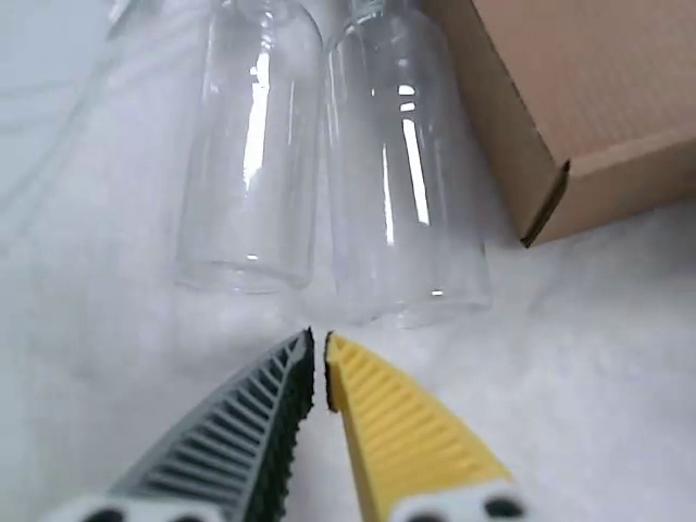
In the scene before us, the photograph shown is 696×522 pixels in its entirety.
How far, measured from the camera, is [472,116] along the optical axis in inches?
7.19

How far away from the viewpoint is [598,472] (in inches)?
5.65

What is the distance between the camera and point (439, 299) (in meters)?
0.164

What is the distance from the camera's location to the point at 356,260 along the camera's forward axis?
17.4 centimetres

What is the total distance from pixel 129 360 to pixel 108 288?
0.031 metres

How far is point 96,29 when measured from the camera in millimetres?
231

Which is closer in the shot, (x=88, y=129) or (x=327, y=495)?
(x=327, y=495)

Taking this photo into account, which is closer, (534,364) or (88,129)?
(534,364)

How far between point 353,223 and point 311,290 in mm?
29

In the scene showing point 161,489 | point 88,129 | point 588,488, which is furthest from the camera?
point 88,129

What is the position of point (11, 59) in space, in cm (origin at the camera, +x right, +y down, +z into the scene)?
(-16.3, -10.0, 23.7)

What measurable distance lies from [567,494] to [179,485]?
112mm

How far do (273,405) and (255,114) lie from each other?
0.431 feet

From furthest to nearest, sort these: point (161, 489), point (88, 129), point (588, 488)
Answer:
point (88, 129) > point (588, 488) > point (161, 489)

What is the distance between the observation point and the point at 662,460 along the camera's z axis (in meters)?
0.142

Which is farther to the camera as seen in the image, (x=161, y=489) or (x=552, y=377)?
(x=552, y=377)

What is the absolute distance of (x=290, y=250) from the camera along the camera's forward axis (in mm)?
179

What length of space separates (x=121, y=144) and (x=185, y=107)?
3.2 centimetres

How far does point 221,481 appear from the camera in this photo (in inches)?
3.32

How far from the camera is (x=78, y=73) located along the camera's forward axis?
0.737 ft

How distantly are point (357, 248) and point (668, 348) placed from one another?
102 mm

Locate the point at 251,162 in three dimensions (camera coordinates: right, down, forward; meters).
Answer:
(-0.038, -0.041, 0.192)

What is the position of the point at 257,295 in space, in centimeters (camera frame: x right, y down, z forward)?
(-3.3, 1.1, 17.9)
